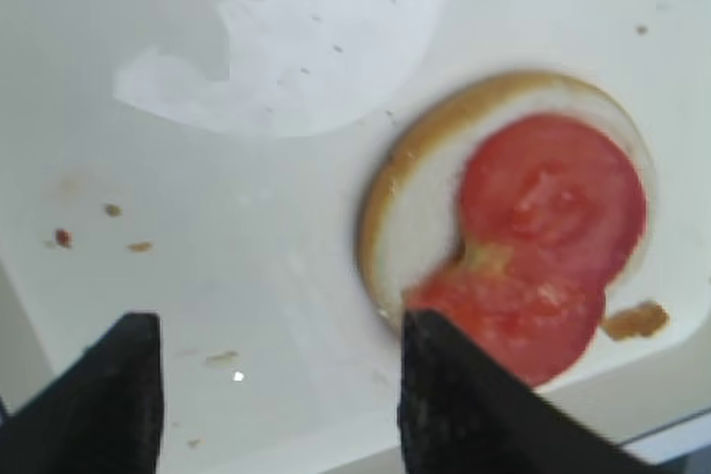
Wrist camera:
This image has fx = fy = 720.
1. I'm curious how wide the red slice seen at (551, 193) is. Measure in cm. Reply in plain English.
It's about 5.4 centimetres across.
